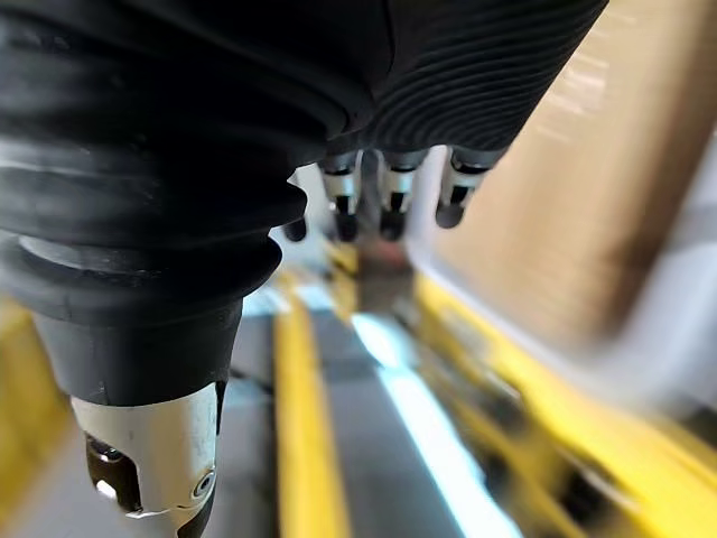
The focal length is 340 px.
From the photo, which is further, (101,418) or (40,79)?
(101,418)

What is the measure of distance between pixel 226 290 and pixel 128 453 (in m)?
0.043

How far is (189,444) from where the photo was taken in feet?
0.259

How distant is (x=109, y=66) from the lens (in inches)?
1.45

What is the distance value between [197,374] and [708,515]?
59.6 centimetres

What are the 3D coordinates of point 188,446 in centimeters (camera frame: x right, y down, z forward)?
(-3.7, 3.7, 7.9)

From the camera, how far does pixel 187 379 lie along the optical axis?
7.1 centimetres

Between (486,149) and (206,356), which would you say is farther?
(486,149)

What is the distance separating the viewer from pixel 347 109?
6.1 centimetres

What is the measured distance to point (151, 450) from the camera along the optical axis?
0.074 metres

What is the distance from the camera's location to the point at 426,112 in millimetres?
78

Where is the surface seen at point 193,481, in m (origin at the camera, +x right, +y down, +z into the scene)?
(-0.038, 0.048, 0.084)

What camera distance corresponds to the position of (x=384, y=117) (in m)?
0.079

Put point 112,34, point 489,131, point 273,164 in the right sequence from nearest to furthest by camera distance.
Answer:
point 112,34
point 273,164
point 489,131

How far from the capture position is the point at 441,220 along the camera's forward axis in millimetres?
167

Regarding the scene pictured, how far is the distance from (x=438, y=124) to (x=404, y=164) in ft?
0.152

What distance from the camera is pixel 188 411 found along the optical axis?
2.96 inches

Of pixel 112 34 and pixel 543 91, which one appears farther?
pixel 543 91

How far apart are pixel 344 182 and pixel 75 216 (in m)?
0.111

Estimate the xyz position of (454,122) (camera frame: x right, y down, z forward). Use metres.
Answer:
(0.026, -0.040, 0.083)

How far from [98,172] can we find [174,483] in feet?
0.233

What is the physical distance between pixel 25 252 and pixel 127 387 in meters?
0.029

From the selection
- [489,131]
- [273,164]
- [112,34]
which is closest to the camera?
[112,34]
